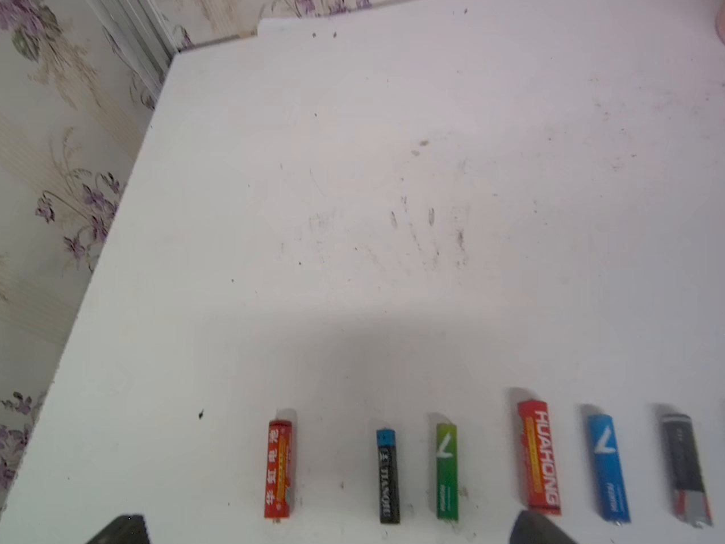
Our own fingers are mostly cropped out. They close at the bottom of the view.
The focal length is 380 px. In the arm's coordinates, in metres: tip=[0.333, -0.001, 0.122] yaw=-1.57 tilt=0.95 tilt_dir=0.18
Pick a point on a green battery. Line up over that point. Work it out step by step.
Green battery: pixel (446, 472)
Spot straight below the gripper: (384, 524)
Offset right in the image ≈ 0.032 m
Offset up in the image ≈ 0.021 m
Image right, in the arm's axes = (cos(yaw), sin(yaw)) = (cos(-1.57), sin(-1.57)) = (0.001, -1.000)
Image up, in the arm's axes = (-sin(yaw), cos(yaw)) = (1.000, 0.001)
Move = offset right * image right + offset up * image up = 0.032 * (0.001, -1.000) + 0.021 * (1.000, 0.001) = (0.021, -0.032) m
Goal = tip + move = (0.333, -0.001) + (0.021, -0.032) = (0.354, -0.033) m
Distance to move = sqrt(0.021^2 + (-0.032)^2) = 0.038 m
Lined up to begin with (within 0.02 m)? 0.038 >= 0.02, so no
